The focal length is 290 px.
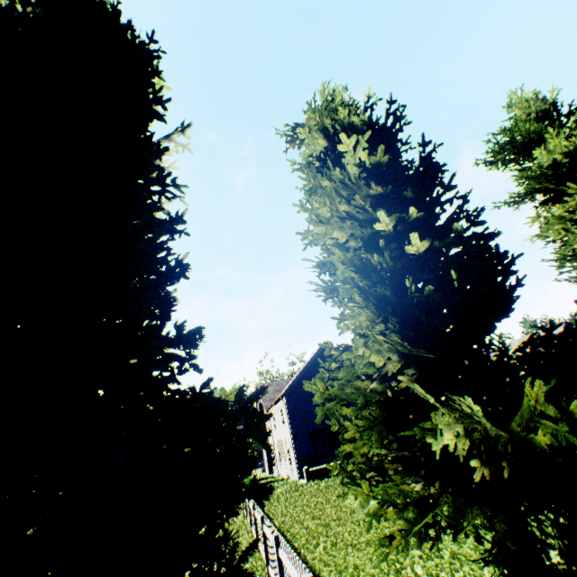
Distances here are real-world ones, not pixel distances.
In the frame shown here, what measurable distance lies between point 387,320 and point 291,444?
24569 millimetres

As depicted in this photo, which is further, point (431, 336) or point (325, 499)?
point (325, 499)

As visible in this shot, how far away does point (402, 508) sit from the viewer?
4.20 m

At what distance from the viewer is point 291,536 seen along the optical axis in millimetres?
9773

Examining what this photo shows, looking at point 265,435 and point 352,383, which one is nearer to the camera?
point 265,435

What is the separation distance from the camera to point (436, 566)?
19.6 ft

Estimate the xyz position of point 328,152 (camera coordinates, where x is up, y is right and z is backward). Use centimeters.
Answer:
(351, 104, -747)

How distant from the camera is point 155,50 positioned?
5.84m

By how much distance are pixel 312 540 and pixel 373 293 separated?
28.0 feet

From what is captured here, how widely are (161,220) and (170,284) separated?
1.56 meters

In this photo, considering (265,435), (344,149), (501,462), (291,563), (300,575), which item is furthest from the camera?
(344,149)

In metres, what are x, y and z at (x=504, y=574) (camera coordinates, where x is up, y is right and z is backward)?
(-3.81, 2.87, -3.84)

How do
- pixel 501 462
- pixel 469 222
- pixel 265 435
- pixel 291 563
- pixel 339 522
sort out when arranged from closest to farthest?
pixel 265 435 < pixel 501 462 < pixel 291 563 < pixel 469 222 < pixel 339 522

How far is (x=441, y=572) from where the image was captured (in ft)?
18.8

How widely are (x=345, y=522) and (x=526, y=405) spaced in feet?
32.1

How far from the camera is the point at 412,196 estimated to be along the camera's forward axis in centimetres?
577

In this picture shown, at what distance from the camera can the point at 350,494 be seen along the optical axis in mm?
4891

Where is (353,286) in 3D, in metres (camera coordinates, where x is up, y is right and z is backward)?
(0.04, 1.22, -5.38)

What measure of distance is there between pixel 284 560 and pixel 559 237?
12131 mm

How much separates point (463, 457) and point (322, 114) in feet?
25.2

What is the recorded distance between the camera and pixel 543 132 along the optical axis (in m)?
10.9

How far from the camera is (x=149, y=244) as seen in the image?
3668 millimetres

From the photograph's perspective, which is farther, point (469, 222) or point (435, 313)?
point (469, 222)
